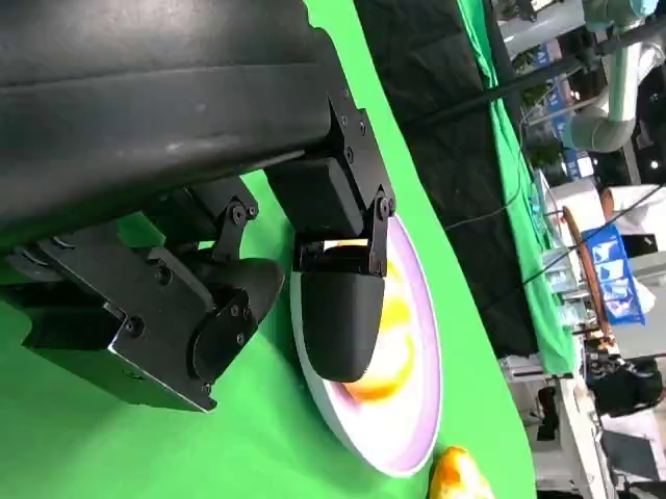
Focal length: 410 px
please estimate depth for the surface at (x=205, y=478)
152 mm

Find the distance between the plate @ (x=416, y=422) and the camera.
302 mm

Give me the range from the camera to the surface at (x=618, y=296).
925 mm

